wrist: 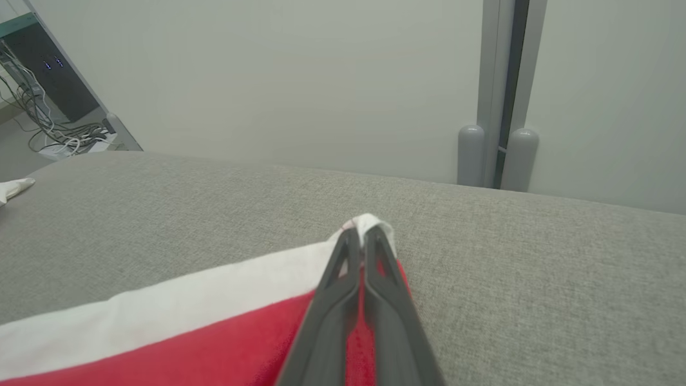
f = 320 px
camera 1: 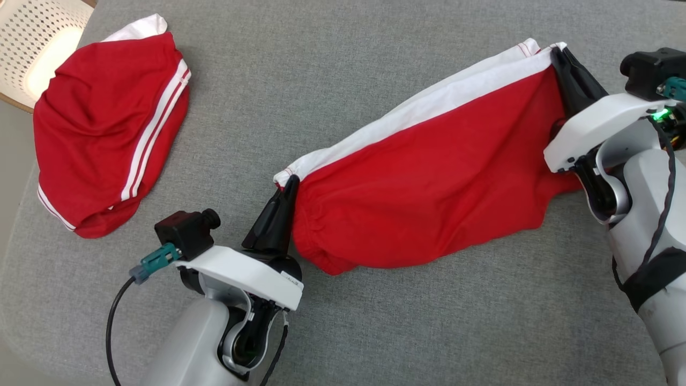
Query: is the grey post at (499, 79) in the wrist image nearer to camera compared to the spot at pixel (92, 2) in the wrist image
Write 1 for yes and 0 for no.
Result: 1
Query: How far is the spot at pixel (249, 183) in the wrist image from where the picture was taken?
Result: 11 inches
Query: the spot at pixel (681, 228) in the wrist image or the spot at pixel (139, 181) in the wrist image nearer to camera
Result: The spot at pixel (681, 228) in the wrist image
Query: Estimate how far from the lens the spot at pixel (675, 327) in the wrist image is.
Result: 5 inches
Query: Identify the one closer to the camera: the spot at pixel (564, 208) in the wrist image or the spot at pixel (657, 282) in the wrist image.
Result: The spot at pixel (657, 282) in the wrist image
